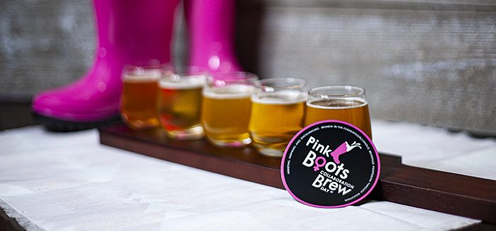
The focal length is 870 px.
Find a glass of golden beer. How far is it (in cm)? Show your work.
Location: (276, 114)
Endpoints: (265, 155), (286, 78)
Size in the image = √((286 - 265)² + (155 - 78)²) = 80 px
Real size ≈ 8.7 cm
Distance = focal length · real size / size in the image = 870 · 8.7 / 80 = 94.6 cm
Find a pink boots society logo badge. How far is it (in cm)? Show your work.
Location: (330, 165)
Endpoints: (280, 170), (378, 159)
Size in the image = √((378 - 280)² + (170 - 159)²) = 99 px
Real size ≈ 9.8 cm
Distance = focal length · real size / size in the image = 870 · 9.8 / 99 = 86.1 cm
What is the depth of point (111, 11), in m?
1.307
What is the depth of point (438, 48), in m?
1.255
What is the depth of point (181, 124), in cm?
108.7
